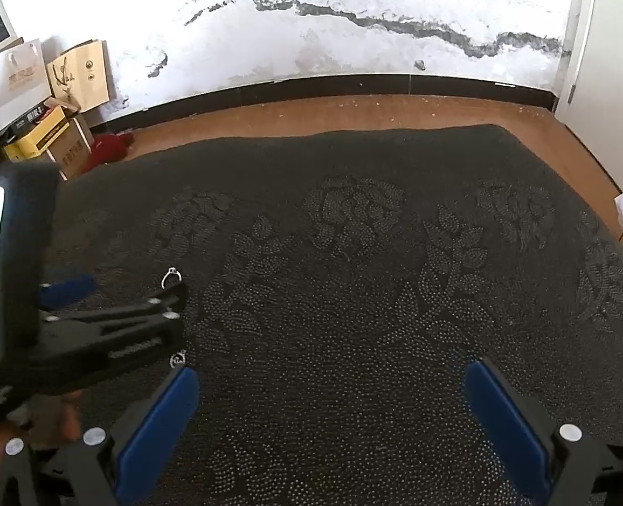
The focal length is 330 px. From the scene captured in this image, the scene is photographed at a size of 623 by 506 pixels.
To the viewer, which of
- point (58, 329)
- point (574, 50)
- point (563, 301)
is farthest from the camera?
point (574, 50)

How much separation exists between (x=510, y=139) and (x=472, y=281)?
0.252 metres

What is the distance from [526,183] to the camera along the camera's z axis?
296mm

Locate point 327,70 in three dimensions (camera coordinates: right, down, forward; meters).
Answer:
(0.059, -0.830, 1.333)

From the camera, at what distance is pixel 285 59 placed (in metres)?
1.296

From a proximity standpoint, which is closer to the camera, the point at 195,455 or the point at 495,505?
the point at 495,505

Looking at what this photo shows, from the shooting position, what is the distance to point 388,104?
133.2 centimetres

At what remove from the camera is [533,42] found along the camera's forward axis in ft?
3.496

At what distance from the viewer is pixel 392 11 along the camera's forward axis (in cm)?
109.5

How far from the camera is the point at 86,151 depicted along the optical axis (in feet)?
4.250

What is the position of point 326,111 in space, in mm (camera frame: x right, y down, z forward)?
(56, -613, 1336)

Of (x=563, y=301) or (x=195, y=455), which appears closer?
(x=195, y=455)

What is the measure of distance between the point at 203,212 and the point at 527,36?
166.1 centimetres

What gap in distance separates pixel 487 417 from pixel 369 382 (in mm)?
114

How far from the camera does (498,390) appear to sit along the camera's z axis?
0.266 ft

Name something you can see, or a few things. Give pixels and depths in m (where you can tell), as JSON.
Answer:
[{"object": "cloth", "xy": [387, 265], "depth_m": 0.248}, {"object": "ring", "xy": [171, 277]}, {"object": "wooden floor", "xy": [333, 114], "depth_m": 1.311}]

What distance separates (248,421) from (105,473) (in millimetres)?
143

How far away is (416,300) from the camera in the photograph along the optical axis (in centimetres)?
22.5
